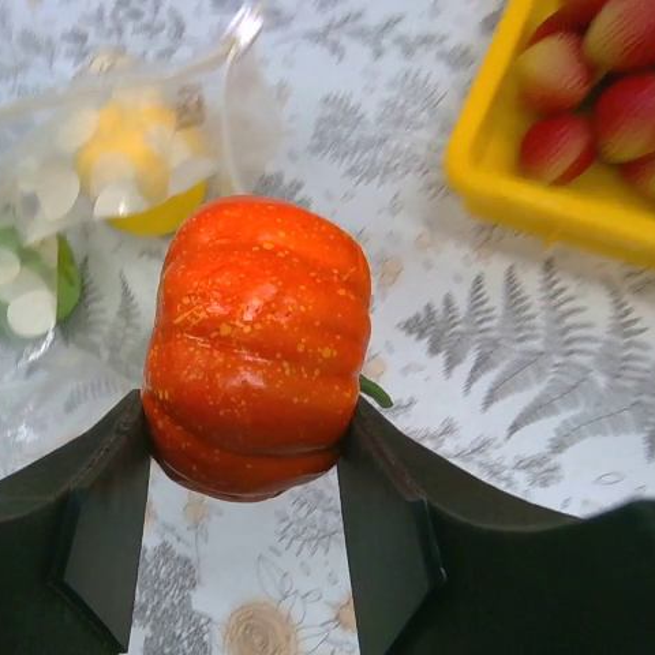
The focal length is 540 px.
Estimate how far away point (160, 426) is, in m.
0.124
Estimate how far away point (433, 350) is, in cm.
29.9
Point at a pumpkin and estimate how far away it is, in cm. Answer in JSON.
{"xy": [254, 378], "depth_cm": 11.5}
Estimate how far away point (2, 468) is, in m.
0.351
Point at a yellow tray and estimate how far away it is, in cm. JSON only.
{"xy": [599, 214], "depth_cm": 23.2}
